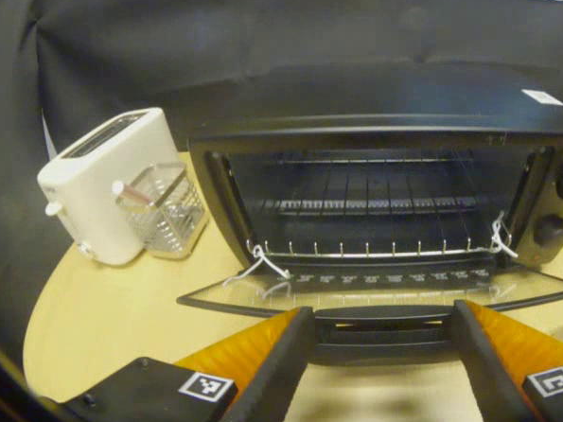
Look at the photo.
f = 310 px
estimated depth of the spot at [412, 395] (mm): 179
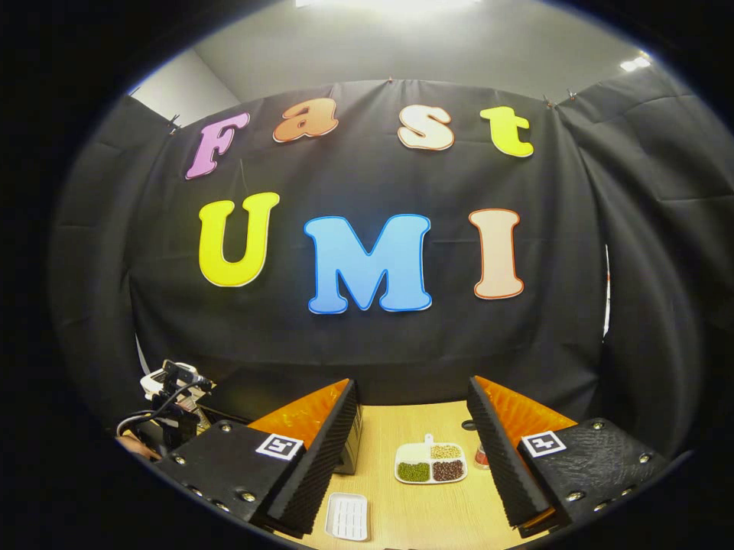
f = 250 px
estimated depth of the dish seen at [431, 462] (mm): 361
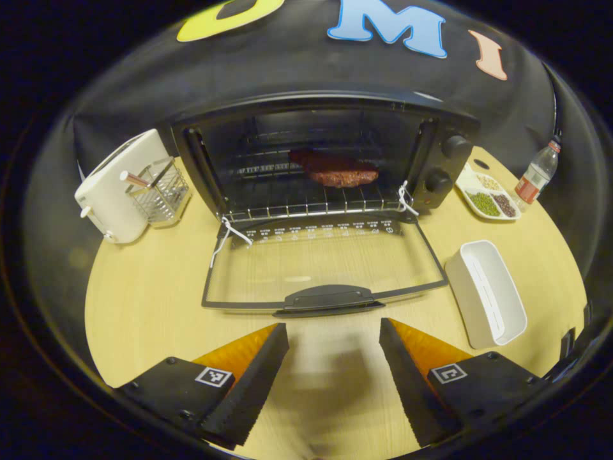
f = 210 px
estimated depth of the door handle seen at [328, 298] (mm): 186
